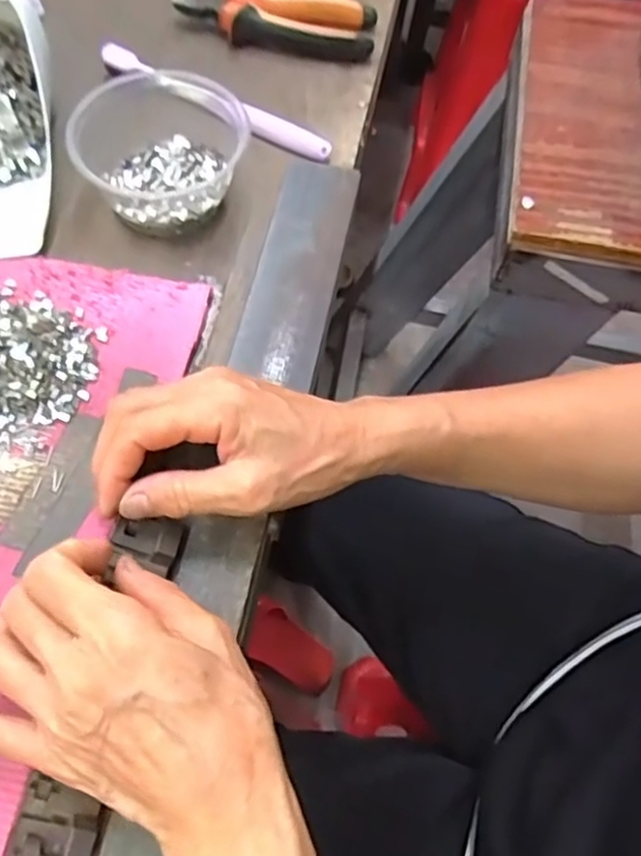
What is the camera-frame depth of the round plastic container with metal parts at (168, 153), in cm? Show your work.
Edge pixels: (65, 137), (250, 137)
Physical size across the line of sight ≈ 11.8 cm
Apparent size = 250 − 65 = 185 px
Focal length ≈ 680 px
Distance from the camera = focal length × physical size / apparent size = 680 × 11.8 / 185 = 43.4 cm
